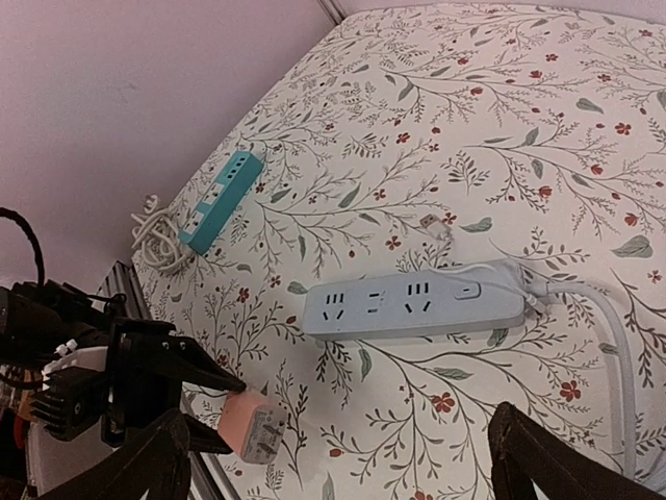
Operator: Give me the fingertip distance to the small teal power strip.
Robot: 432 mm.
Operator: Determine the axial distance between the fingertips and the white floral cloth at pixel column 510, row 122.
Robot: 272 mm.
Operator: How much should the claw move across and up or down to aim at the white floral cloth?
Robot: 177 mm to the right / 71 mm up.
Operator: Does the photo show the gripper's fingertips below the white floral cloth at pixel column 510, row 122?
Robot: Yes.
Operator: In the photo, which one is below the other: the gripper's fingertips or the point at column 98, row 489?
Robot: The point at column 98, row 489.
